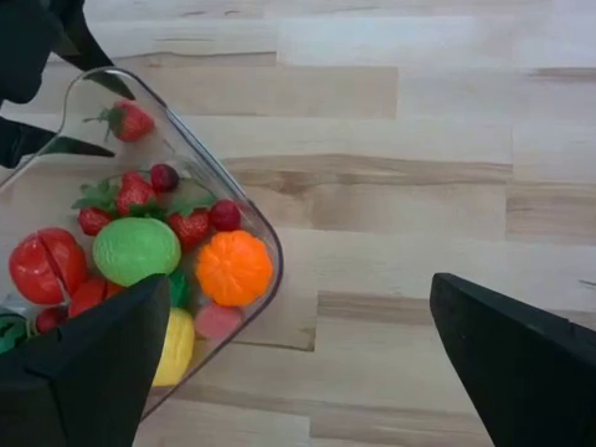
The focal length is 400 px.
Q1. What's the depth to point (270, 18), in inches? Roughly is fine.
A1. 13in

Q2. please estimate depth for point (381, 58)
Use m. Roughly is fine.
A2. 0.32m

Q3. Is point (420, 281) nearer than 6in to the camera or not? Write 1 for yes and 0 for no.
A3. 0

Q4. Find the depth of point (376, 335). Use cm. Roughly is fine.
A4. 29cm

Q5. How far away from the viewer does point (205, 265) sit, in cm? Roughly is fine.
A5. 25cm

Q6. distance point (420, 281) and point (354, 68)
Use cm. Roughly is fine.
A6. 17cm

